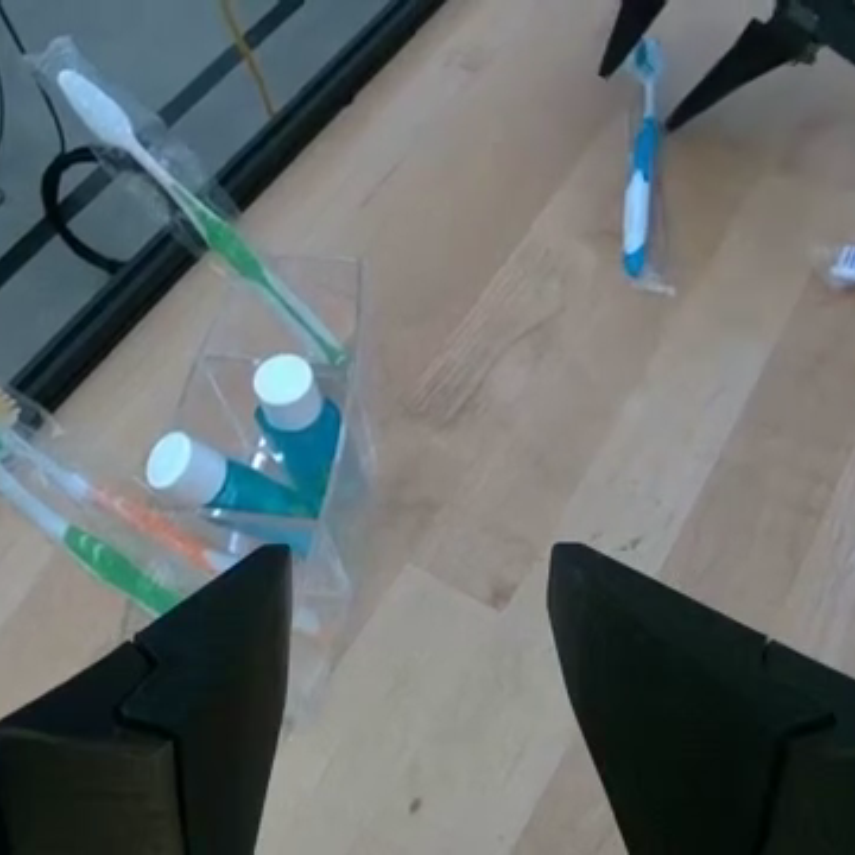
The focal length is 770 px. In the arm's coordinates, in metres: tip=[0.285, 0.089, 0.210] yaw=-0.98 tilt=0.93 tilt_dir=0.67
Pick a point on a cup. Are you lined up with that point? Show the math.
Cup: pixel (295, 404)
Going straight down, the gripper lands at: (435, 795)
Offset right in the picture ≈ -0.042 m
Offset up in the picture ≈ 0.117 m
Picture right, in the arm's axes = (cos(yaw), sin(yaw)) = (cos(-0.98), sin(-0.98)) = (0.557, -0.830)
Picture up, in the arm's axes = (-sin(yaw), cos(yaw)) = (0.830, 0.557)
Move = offset right * picture right + offset up * picture up = -0.042 * (0.557, -0.830) + 0.117 * (0.830, 0.557) = (0.074, 0.100) m
New position = tip + move = (0.285, 0.089) + (0.074, 0.100) = (0.359, 0.189) m
Distance to move = sqrt(0.074^2 + 0.100^2) = 0.124 m
Lined up (within 0.02 m)? 0.124 >= 0.02, so no
